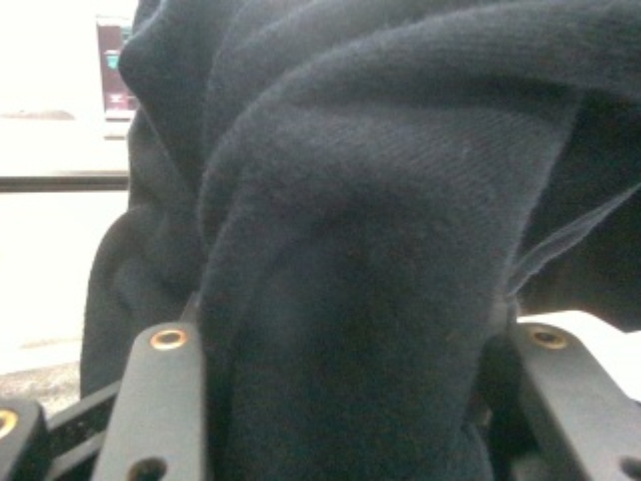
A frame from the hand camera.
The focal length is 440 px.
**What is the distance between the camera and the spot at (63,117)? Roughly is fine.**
164 cm

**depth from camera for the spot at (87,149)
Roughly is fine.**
128 cm

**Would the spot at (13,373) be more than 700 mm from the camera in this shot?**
yes

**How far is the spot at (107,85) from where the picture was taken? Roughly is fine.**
152 cm

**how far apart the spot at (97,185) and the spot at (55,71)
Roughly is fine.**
93 cm

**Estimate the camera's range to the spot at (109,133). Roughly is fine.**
146 cm

